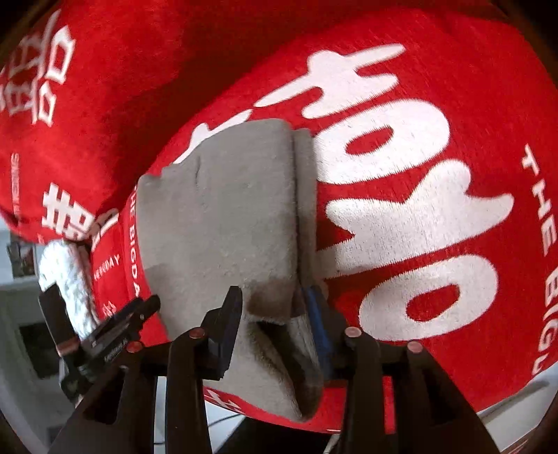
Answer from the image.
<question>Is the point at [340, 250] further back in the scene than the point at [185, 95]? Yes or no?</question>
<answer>no</answer>
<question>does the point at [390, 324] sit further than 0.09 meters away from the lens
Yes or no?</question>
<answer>yes</answer>
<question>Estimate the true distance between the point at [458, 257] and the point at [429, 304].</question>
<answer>0.045 meters</answer>
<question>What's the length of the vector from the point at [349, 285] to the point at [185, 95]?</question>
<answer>0.326 meters</answer>
